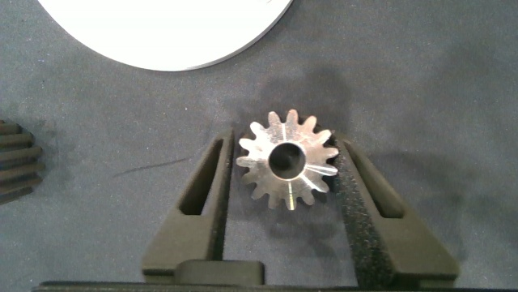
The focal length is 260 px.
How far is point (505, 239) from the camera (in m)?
0.14
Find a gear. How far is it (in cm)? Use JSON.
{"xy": [301, 169], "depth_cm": 11.4}
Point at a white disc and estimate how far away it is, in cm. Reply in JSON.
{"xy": [157, 35], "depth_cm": 11.8}
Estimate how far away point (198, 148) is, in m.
0.13
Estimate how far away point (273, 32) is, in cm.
12.3
